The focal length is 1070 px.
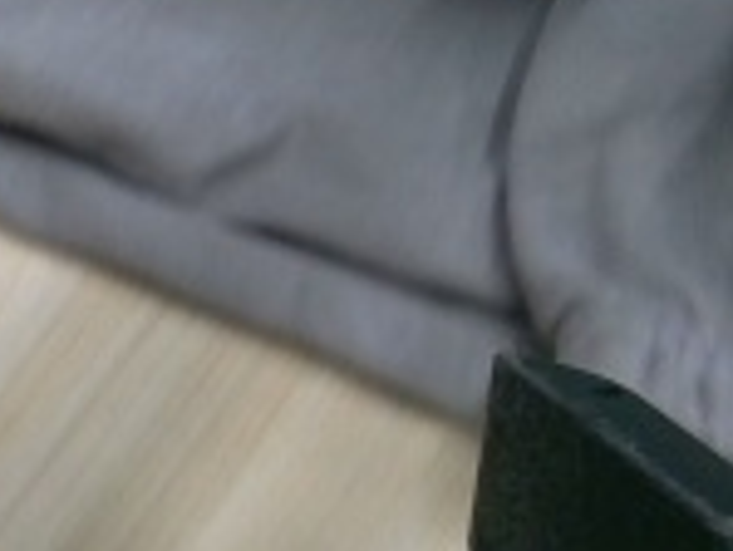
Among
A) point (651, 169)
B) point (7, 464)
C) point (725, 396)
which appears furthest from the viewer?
point (651, 169)

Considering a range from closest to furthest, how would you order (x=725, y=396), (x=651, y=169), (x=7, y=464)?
(x=7, y=464) → (x=725, y=396) → (x=651, y=169)

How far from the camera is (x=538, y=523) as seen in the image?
0.093 m

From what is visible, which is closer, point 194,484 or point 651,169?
point 194,484

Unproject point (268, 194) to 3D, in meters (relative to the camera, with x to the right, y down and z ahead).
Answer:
(-0.015, -0.012, 0.159)

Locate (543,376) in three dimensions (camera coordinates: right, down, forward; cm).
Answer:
(1.4, 0.9, 9.6)

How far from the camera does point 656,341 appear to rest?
6.10 inches

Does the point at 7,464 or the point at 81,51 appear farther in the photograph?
the point at 81,51

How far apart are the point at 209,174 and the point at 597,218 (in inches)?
2.23

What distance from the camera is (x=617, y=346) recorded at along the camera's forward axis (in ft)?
0.478

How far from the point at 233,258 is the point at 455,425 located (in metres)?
0.038

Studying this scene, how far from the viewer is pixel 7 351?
0.134 m

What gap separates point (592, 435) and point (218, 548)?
0.057 metres

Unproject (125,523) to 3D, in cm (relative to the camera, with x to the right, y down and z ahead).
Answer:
(-2.9, 3.0, 12.6)

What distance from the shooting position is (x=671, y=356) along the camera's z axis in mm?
155

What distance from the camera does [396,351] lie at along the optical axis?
0.150 m

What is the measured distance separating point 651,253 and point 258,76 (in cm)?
6.3

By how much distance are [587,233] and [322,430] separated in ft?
0.168

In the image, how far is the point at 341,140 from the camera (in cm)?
16.8

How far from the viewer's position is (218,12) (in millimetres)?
177

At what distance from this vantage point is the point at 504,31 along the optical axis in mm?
189

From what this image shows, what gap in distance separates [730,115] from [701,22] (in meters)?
0.018

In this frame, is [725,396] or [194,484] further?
[725,396]
